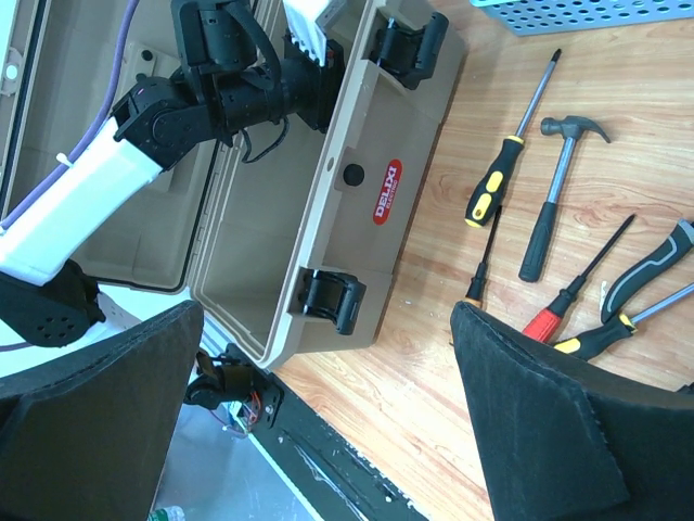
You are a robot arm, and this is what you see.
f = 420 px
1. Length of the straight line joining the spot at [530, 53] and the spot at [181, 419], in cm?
about 94.1 centimeters
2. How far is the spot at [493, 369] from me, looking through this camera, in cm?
about 11.1 centimeters
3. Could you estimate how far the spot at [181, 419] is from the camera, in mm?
about 933 millimeters
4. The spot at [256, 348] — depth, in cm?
about 46.5 centimeters
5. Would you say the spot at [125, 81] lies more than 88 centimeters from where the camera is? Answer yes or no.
no
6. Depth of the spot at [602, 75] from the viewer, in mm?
about 403 millimeters
